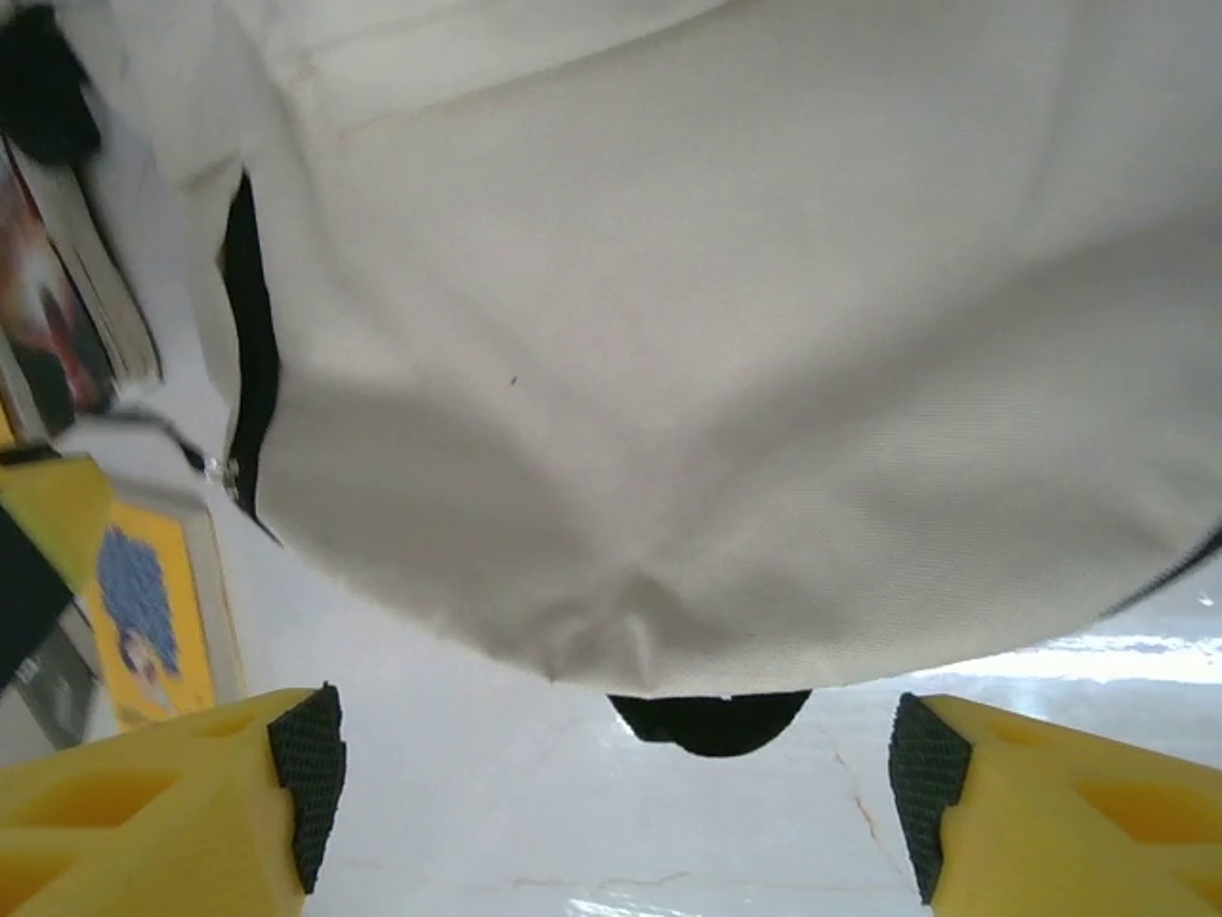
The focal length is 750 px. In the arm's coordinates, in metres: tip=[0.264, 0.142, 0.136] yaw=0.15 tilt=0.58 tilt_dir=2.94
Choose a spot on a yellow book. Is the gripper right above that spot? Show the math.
Yellow book: at (155, 600)
Going straight down, the gripper lands at: (814, 533)
Gap right in the picture ≈ -0.360 m
Gap up in the picture ≈ -0.128 m
Picture right, in the arm's axes = (cos(yaw), sin(yaw)) = (cos(0.15), sin(0.15)) = (0.989, 0.149)
Picture up, in the arm's axes = (-sin(yaw), cos(yaw)) = (-0.149, 0.989)
Move = gap right · picture right + gap up · picture up = -0.360 · (0.989, 0.149) + (-0.128) · (-0.149, 0.989) = (-0.337, -0.180) m
New position = tip + move = (0.264, 0.142) + (-0.337, -0.180) = (-0.073, -0.038) m
Length of the move = √((-0.337)² + (-0.180)²) = 0.382 m
Lined up (within 0.02 m)? 0.382 ≥ 0.02, so no
